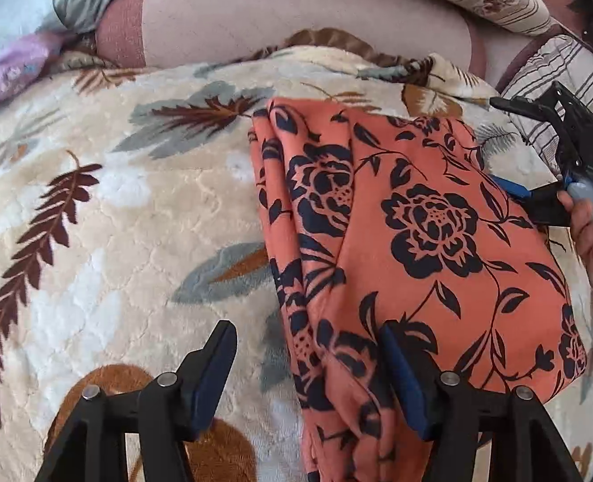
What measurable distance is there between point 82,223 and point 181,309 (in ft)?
0.367

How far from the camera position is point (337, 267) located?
0.120 meters

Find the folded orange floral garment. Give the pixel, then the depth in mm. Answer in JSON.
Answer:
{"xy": [405, 251], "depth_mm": 132}

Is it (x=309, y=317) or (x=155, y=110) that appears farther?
(x=155, y=110)

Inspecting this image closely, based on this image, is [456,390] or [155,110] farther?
[155,110]

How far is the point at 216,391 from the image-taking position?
87 millimetres

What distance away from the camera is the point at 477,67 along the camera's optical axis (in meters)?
0.418

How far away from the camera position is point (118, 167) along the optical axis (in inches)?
7.59

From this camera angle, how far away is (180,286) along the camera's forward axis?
151 mm

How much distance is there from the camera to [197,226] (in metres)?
0.176

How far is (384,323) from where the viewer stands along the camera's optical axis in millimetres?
106

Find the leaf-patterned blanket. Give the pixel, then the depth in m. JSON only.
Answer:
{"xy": [105, 224], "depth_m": 0.165}

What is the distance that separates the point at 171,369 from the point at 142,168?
15.8 cm

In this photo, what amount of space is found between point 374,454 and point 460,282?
0.095 m

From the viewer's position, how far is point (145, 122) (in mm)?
229

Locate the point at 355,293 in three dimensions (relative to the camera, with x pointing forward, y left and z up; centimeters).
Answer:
(11.4, -2.5, -2.3)

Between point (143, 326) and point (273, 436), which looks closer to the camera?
point (273, 436)

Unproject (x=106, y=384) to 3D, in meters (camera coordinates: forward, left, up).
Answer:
(0.110, 0.107, -0.078)

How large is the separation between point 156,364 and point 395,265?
0.135 m
